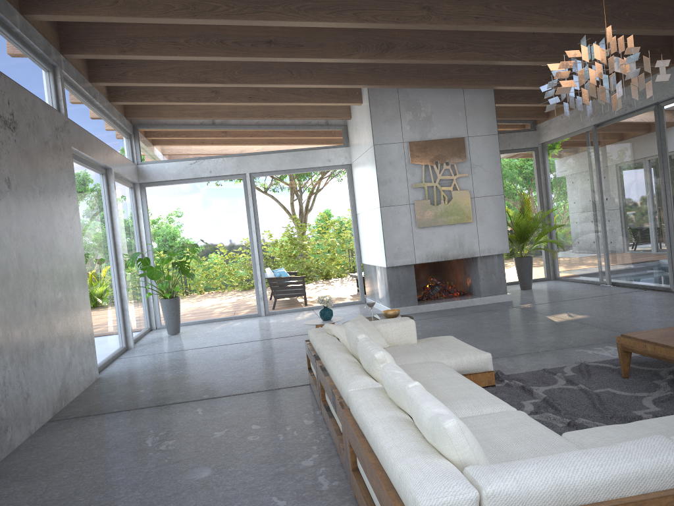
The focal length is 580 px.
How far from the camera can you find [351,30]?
719 cm

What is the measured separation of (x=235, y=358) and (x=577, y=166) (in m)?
7.13

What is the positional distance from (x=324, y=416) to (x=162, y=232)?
735 centimetres

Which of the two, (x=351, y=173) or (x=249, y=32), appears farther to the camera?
(x=351, y=173)

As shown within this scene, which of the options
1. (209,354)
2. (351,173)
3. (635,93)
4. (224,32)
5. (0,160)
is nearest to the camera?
(635,93)

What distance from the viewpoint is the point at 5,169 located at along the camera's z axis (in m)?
4.79

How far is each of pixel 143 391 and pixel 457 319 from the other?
4329 millimetres

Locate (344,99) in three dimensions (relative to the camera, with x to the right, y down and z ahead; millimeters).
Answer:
(123, -2482, 9468)

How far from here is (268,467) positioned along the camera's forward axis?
349 centimetres

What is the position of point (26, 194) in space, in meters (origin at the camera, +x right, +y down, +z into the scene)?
(-2.75, -0.52, 5.18)

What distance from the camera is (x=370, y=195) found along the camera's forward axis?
31.9ft

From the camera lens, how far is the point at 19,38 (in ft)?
18.3

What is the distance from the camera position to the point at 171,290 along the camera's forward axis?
957 centimetres

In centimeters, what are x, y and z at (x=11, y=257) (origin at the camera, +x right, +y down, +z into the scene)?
(-263, 3, 471)

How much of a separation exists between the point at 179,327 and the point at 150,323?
3.98ft

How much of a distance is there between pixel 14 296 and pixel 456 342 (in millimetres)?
3663

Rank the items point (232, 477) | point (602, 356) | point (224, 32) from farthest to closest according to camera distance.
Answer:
point (224, 32) → point (602, 356) → point (232, 477)

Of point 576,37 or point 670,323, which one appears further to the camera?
point 576,37

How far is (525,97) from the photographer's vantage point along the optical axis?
9.90 metres

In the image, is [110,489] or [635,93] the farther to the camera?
[635,93]

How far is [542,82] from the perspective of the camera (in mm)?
8791

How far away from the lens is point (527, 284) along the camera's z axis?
10577 millimetres

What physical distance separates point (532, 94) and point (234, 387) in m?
7.28
